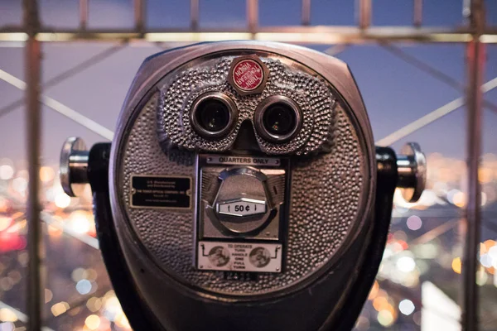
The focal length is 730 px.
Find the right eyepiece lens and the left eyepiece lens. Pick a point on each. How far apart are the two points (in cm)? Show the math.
Right eyepiece lens: at (277, 119), depth ~ 74.5 cm
Left eyepiece lens: at (214, 115), depth ~ 75.0 cm
Difference in the image plane ~ 6.6 cm
Depth difference = 75.0 - 74.5 = 0.5 cm
Straight-line distance = sqrt(difference in the image plane**2 + depth difference**2) = sqrt(6.6**2 + 0.5**2) = 6.6 cm
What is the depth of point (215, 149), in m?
0.742
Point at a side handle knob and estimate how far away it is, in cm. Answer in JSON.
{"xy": [74, 166], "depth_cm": 81.7}
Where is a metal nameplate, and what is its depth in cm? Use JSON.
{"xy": [239, 256], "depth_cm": 75.6}
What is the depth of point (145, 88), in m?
0.769
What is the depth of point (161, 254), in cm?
76.5
